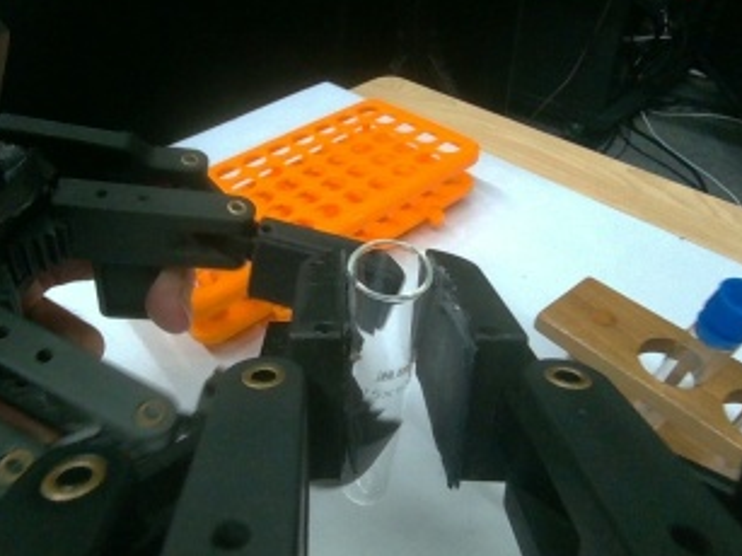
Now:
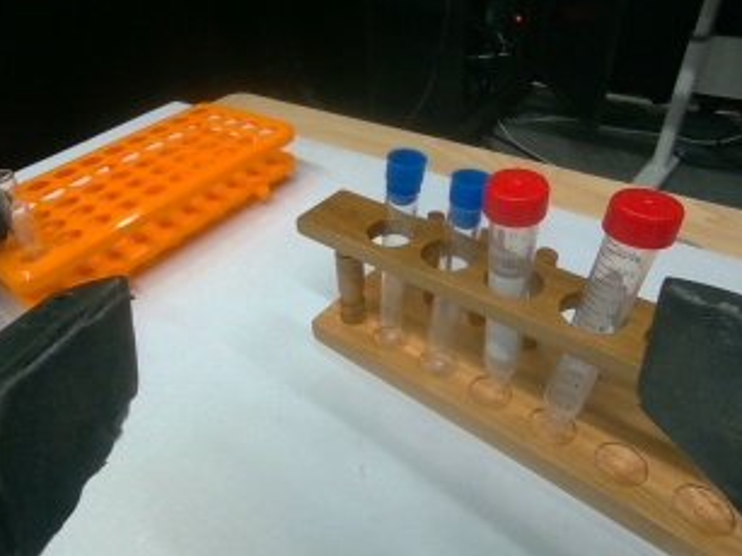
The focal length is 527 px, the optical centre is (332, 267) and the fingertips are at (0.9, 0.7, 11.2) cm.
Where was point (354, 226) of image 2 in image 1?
[618, 342]
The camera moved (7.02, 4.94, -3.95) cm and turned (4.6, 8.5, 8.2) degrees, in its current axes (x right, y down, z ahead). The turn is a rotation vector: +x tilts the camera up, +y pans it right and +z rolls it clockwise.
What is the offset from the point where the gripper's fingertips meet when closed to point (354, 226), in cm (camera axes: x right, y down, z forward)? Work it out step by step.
In image 1: (618, 342)
Lens distortion: small
Without the rotation = (618, 342) rotated by (-4.6, -8.5, -8.2) degrees = (536, 345)
Disparity in x = 536 - 354 = 182 px
Pixels from centre = 536 - 332 = 204 px
Depth = (focal length * move right - pixels from centre * move ahead) / disparity = (527 * 7.02 - 204 * (-3.95)) / 182 = (3699.54 - (-805.8)) / 182 = 4505.34 / 182 = 24.8 cm
Right of the camera = (x - centre x) * depth / focal length = (354 - 332) * 24.8 / 527 = 1.0 cm
Down from the camera = (y - centre y) * depth / focal length = (226 - 267) * 24.8 / 527 = -1.9 cm
Offset = (right, down, depth) - fingertips = (1.0, -1.9, 24.8) - (0.9, 0.7, 11.2) = (0.1, -2.6, 13.6) cm
Between the fingers? no
